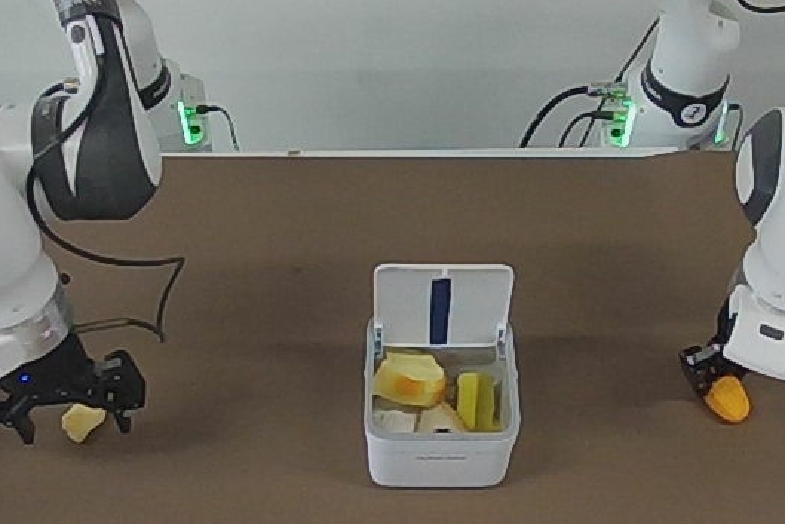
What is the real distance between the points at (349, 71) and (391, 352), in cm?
111.4
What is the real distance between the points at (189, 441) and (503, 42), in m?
1.206
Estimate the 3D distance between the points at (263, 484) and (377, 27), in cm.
116.5
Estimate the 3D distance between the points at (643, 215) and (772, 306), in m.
0.399
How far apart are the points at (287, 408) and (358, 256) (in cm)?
23.3
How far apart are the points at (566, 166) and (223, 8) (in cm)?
87.9
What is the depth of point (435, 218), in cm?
117.5
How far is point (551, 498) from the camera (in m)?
0.952
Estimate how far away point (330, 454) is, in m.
0.976
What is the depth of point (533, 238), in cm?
116.7
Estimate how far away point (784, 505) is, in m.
0.949
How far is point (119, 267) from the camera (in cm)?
111.6
